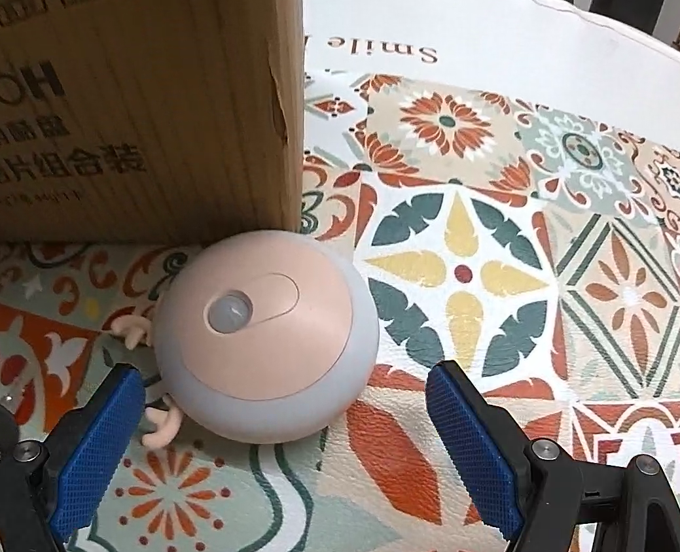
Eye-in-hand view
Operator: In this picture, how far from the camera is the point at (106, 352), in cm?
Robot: 13.0
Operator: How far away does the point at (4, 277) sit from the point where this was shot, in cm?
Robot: 14.2
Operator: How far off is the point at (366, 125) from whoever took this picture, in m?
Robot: 0.202
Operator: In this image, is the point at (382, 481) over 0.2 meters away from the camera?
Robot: No.
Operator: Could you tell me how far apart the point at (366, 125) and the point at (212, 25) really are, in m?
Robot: 0.135
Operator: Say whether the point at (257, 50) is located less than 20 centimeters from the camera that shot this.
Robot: Yes.
